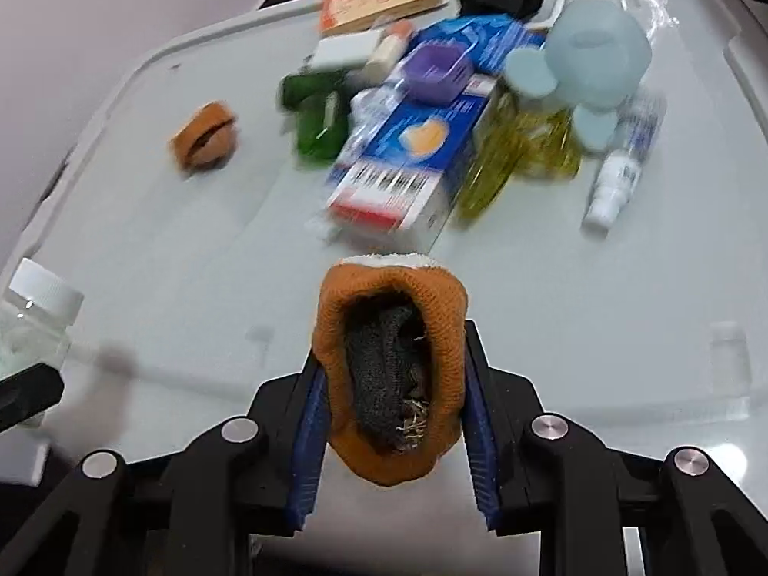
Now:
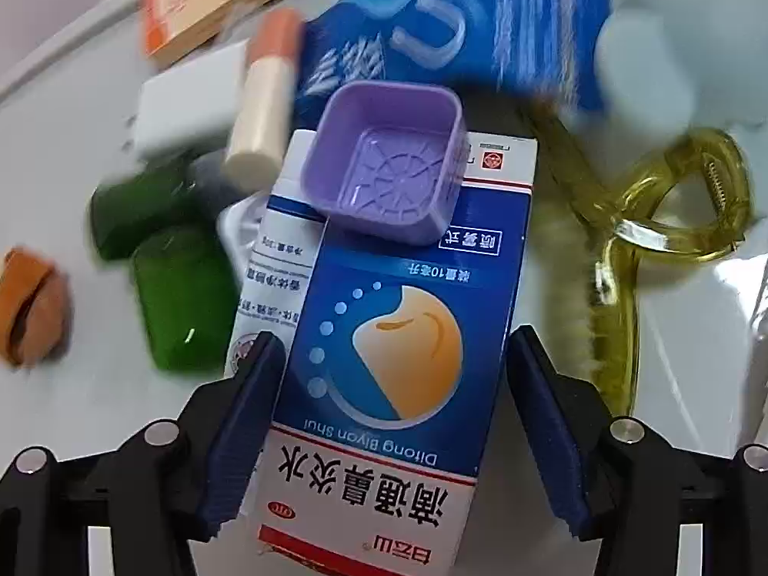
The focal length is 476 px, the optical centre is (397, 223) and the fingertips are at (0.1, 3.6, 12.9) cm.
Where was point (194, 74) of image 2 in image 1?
[351, 39]
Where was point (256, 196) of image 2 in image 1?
[375, 88]
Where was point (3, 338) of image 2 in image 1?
[188, 145]
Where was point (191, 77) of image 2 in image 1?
[349, 40]
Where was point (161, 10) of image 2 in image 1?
[334, 10]
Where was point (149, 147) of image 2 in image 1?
[320, 67]
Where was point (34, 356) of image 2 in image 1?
[202, 162]
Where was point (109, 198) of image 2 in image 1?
[293, 80]
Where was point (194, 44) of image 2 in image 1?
[354, 29]
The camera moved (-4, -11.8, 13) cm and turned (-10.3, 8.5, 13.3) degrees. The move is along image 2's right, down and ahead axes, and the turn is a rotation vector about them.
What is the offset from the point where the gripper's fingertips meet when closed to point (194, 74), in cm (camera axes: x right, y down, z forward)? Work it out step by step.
Same point in image 1: (351, 39)
Lens distortion: large, but it has little effect on this depth
Corrected for the turn = (351, 39) rotated by (10.3, -8.5, -13.3) degrees = (213, -49)
Disparity in y = -49 - 74 = -123 px
Pixels from centre = -49 - 223 = -272 px
Depth = (focal length * move down - pixels from centre * move ahead) / disparity = (476 * (-11.8) - (-272) * 13) / (-123) = (-5616.8 - (-3536)) / (-123) = -2080.8 / (-123) = 16.9 cm
Right of the camera ≈ -8.0 cm
Down from the camera ≈ -5.9 cm
From the fingertips = (right, down, depth) - fingertips = (-8.0, -5.9, 16.9) - (0.1, 3.6, 12.9) = (-8.1, -9.5, 4.0) cm
If I closed now, would that point be between the fingertips? no
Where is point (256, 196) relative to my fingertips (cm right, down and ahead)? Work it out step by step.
Same point in image 1: (375, 88)
Lens distortion: small
Corrected for the turn = (375, 88) rotated by (10.3, -8.5, -13.3) degrees = (255, 4)
Disparity in y = 4 - 196 = -192 px
Pixels from centre = 4 - 223 = -219 px
Depth = (focal length * move down - pixels from centre * move ahead) / disparity = (476 * (-11.8) - (-219) * 13) / (-192) = (-5616.8 - (-2847)) / (-192) = -2769.8 / (-192) = 14.4 cm
Right of the camera = (x - centre x) * depth / focal length = (256 - 397) * 14.4 / 476 = -4.3 cm
Down from the camera = (y - centre y) * depth / focal length = (196 - 223) * 14.4 / 476 = -0.8 cm
From the fingertips = (right, down, depth) - fingertips = (-4.3, -0.8, 14.4) - (0.1, 3.6, 12.9) = (-4.4, -4.4, 1.5) cm
If I closed now, would that point be between the fingertips? no
